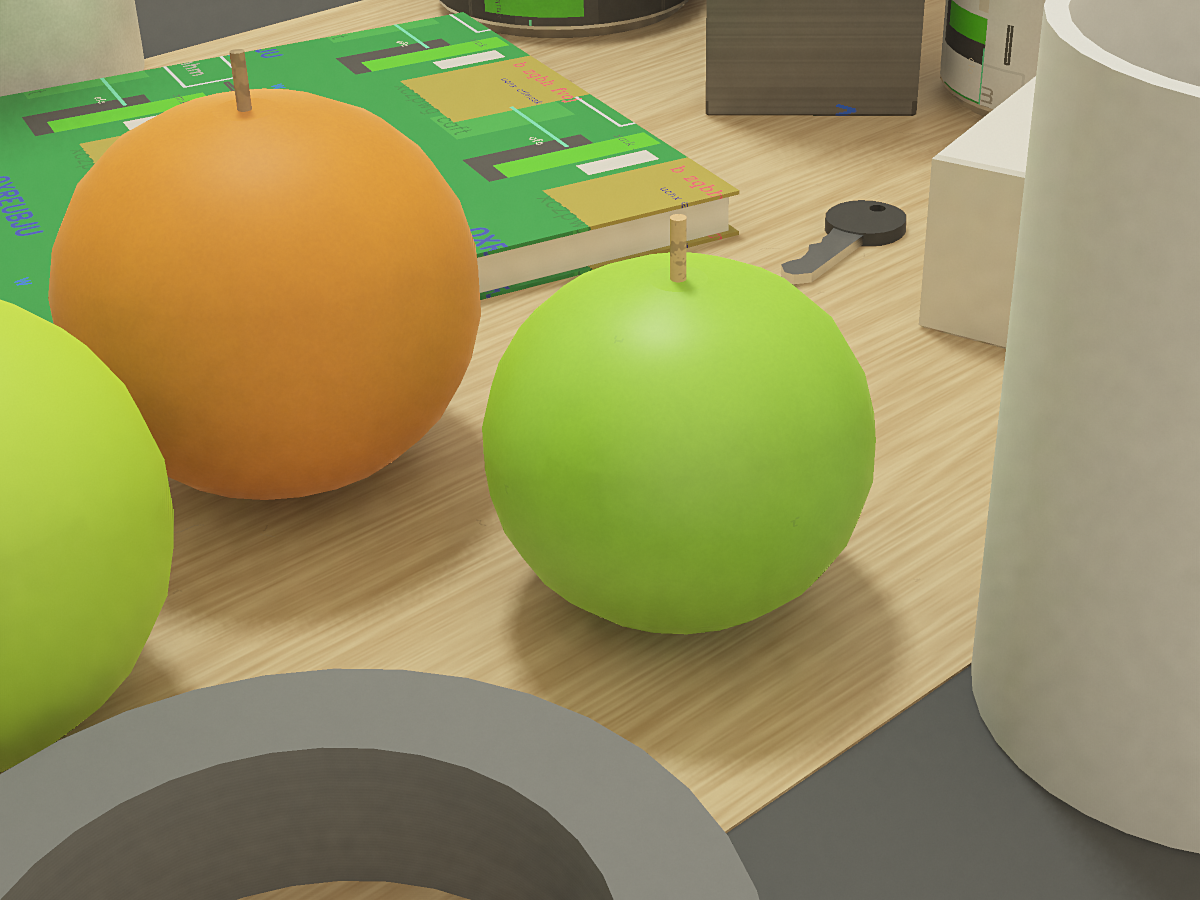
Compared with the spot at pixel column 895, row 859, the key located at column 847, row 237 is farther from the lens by 0.165 m.
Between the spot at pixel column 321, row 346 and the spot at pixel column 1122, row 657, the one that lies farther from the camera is the spot at pixel column 321, row 346.
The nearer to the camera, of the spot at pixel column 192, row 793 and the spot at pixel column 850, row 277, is the spot at pixel column 192, row 793.
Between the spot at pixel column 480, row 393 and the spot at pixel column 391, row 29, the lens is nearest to the spot at pixel column 480, row 393.
